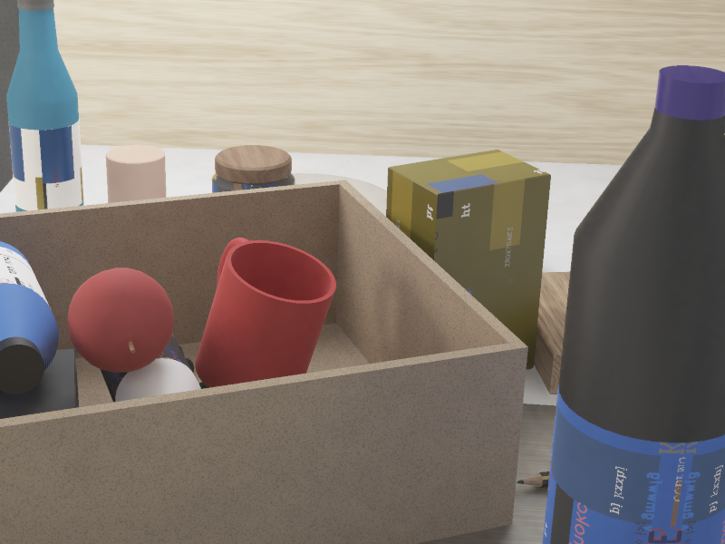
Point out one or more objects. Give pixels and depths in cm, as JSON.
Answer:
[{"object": "bottle", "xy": [43, 117], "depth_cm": 110.2}]

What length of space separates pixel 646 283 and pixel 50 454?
31.0 centimetres

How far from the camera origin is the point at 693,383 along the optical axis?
56.4 cm

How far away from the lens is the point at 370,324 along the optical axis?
95.7 centimetres

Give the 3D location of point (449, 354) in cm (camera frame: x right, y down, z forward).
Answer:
(4.9, 4.6, 72.7)

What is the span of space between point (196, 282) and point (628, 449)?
0.47 metres

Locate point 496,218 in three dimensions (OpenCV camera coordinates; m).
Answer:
(0.093, -0.038, 0.902)

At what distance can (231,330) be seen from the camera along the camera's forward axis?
0.82 metres

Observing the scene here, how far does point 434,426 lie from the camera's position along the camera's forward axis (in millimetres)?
736

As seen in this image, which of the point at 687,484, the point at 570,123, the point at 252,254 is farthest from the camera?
the point at 570,123

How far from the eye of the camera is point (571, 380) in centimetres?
59.7

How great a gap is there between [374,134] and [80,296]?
71.6 cm

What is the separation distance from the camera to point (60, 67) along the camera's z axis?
1.11 m

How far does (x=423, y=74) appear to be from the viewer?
55.12 inches

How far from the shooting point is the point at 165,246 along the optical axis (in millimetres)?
952

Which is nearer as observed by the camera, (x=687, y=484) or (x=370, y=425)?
(x=687, y=484)

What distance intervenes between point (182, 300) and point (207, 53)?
0.50 m

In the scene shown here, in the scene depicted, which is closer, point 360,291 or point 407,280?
point 407,280
